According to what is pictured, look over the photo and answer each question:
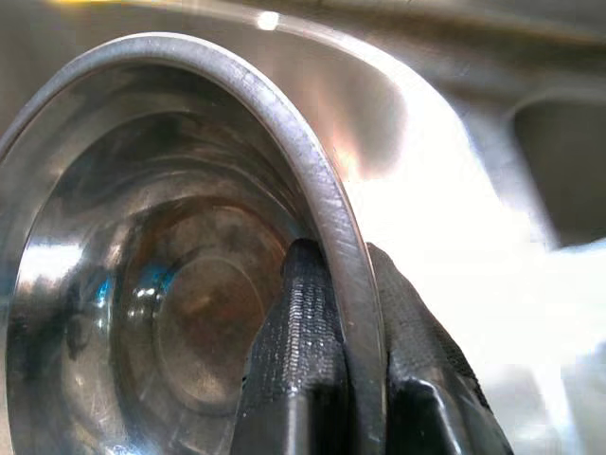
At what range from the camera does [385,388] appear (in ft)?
0.197

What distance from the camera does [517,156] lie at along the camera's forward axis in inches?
9.45

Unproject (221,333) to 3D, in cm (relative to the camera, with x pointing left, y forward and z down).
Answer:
(3.0, 13.6, 3.9)

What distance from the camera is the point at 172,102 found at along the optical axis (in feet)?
0.357

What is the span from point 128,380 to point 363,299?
0.125 m

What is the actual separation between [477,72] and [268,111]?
28.7 cm

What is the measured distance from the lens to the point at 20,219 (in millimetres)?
132

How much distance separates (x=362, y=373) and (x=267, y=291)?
0.230 ft

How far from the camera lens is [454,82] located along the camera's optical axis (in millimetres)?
285

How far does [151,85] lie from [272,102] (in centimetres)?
5.0

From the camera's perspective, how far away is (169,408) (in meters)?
0.141

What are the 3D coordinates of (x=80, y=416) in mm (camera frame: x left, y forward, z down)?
(82, 141, 70)

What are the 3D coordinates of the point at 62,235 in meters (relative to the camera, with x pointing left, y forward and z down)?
(0.090, 0.142, 0.004)

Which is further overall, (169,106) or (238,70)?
(169,106)

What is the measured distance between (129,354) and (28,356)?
0.110ft

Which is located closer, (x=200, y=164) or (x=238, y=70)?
(x=238, y=70)

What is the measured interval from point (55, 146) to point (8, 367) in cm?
8.0

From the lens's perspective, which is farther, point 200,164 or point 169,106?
point 200,164

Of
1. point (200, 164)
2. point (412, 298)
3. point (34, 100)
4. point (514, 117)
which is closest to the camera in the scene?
point (412, 298)

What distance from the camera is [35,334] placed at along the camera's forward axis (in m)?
0.142

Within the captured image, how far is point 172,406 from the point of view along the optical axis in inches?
5.54

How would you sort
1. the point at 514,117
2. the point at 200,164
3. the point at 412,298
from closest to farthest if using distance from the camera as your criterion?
the point at 412,298 → the point at 200,164 → the point at 514,117

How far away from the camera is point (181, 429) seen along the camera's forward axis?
136 millimetres
